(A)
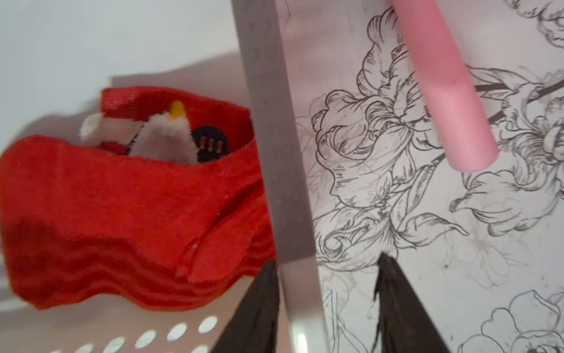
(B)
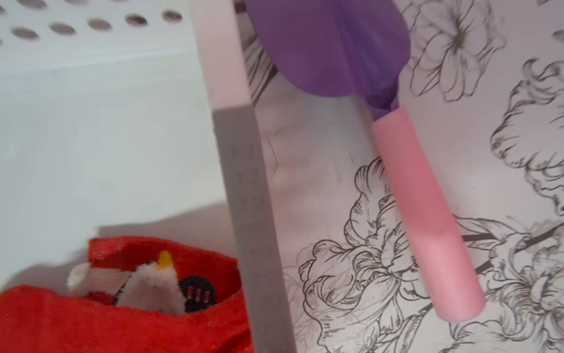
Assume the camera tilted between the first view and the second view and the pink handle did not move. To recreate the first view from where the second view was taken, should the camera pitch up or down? down
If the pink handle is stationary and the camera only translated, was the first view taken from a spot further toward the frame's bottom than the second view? yes
